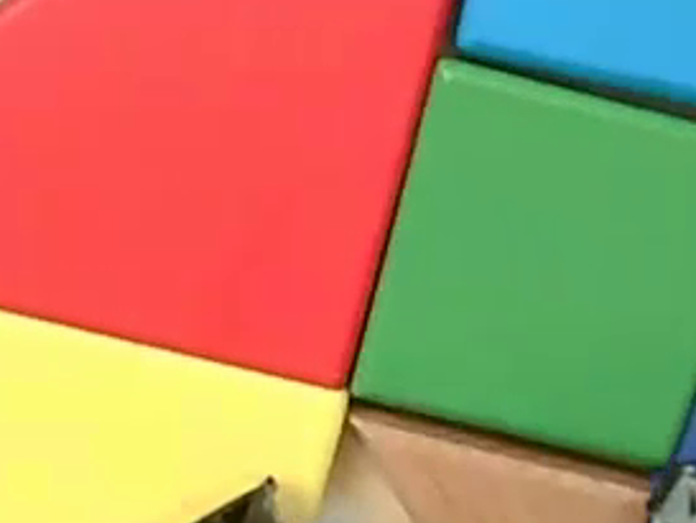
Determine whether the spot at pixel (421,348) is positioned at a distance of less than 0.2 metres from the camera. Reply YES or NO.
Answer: YES
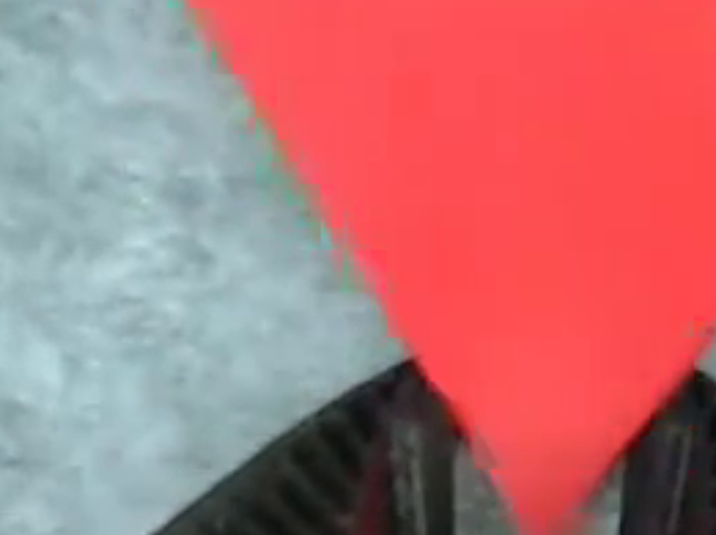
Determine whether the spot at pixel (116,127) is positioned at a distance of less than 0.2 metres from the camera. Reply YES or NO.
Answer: YES
